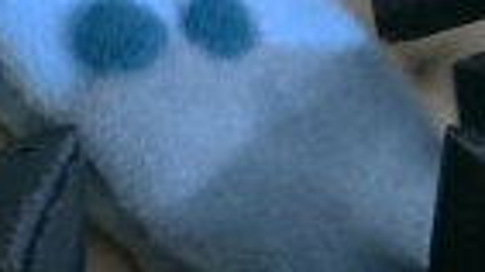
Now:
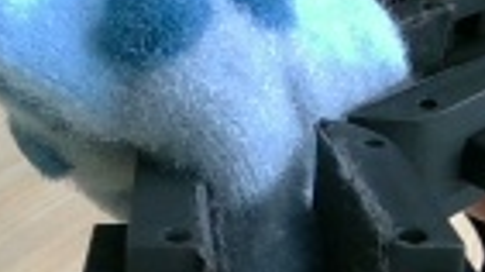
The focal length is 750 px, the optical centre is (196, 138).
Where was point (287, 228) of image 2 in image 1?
moved
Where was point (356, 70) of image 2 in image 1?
moved
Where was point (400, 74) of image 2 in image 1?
moved
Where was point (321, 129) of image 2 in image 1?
moved
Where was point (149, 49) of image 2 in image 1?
moved
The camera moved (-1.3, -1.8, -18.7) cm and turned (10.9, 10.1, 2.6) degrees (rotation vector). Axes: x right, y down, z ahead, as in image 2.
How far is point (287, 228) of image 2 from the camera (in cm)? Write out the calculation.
Match in image 1: it moved, so can't triangulate
Estimated depth ≈ 9.3 cm
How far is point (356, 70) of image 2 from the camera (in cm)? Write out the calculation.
Match in image 1: it moved, so can't triangulate
Estimated depth ≈ 10.9 cm
